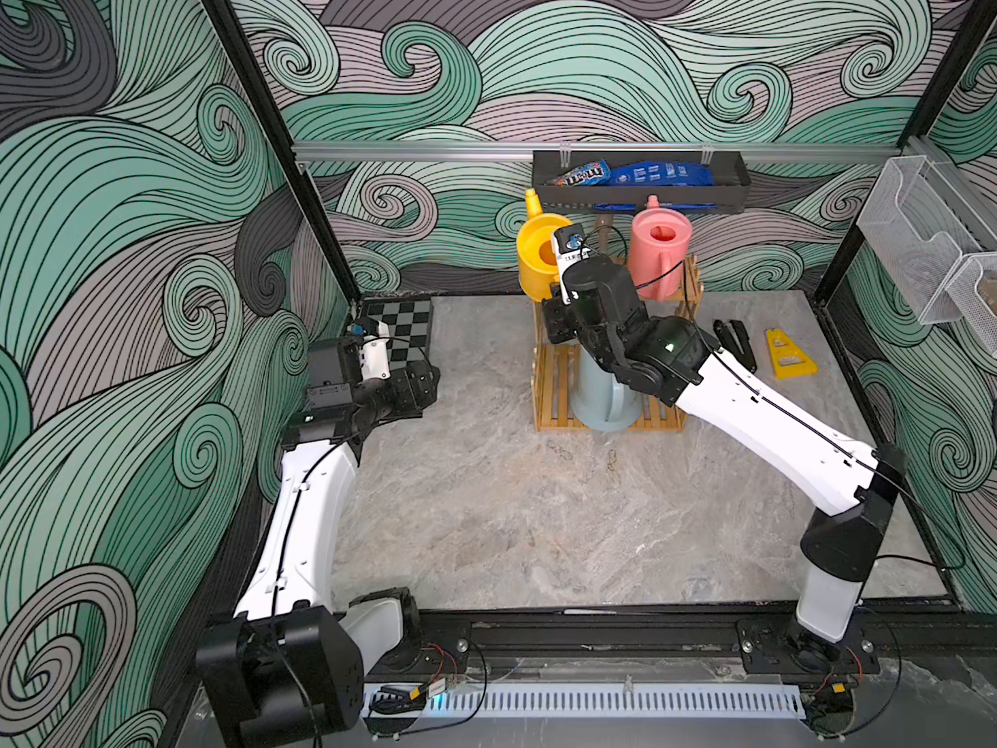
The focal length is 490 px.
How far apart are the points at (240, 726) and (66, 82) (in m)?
0.693
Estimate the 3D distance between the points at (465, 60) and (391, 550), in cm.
85.5
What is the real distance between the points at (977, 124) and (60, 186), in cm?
128.2
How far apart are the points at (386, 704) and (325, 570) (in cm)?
42.7
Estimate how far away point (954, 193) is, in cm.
80.6
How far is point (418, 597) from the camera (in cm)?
79.5
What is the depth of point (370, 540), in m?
0.859
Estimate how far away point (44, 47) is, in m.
0.536
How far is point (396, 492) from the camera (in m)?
0.914
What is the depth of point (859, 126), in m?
0.949
